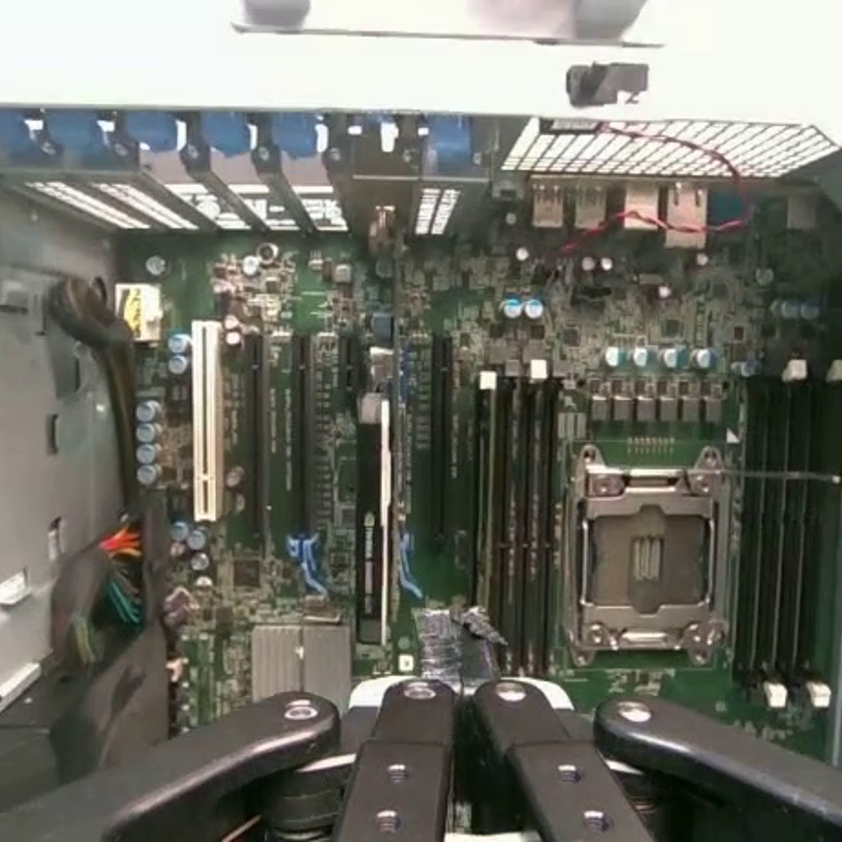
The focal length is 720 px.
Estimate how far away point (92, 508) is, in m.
0.292
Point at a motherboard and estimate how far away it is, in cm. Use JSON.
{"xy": [559, 448], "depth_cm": 32.4}
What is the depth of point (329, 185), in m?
0.231
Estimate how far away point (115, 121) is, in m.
0.199
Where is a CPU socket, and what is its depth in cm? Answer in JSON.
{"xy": [645, 530], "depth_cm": 32.7}
